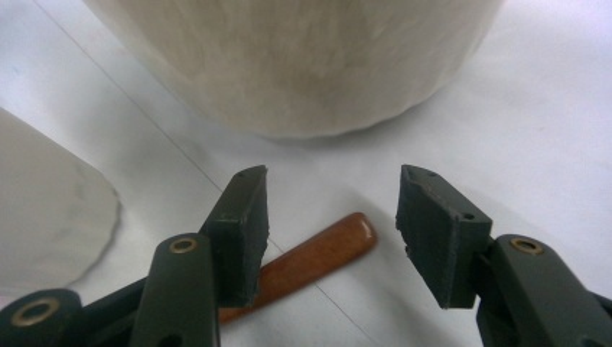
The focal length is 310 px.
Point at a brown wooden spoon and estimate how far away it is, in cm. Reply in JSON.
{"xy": [303, 263], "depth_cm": 11.9}
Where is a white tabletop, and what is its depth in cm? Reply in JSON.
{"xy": [549, 136], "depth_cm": 13.1}
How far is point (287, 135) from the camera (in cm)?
12.7
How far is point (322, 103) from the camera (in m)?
0.105
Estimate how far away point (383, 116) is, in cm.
12.3
